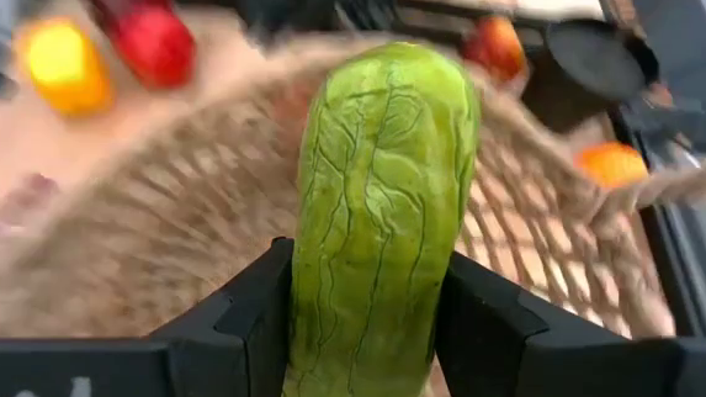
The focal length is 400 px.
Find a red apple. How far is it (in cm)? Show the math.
Position in the image: (492, 48)
Endpoints: (476, 32), (525, 63)
Apparent span = sqrt((525 - 476)**2 + (63 - 32)**2) = 58 px
Real span ~ 6.6 cm
Distance from the camera = focal length * real span / apparent span = 400 * 6.6 / 58 = 45.5 cm
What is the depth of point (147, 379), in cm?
3.4
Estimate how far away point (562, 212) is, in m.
0.19
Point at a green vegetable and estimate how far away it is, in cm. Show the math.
Position in the image: (393, 121)
Endpoints: (300, 218), (456, 234)
Apparent span = sqrt((456 - 300)**2 + (234 - 218)**2) = 157 px
Real span ~ 3.2 cm
Distance from the camera = focal length * real span / apparent span = 400 * 3.2 / 157 = 8.2 cm
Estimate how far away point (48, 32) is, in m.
0.39
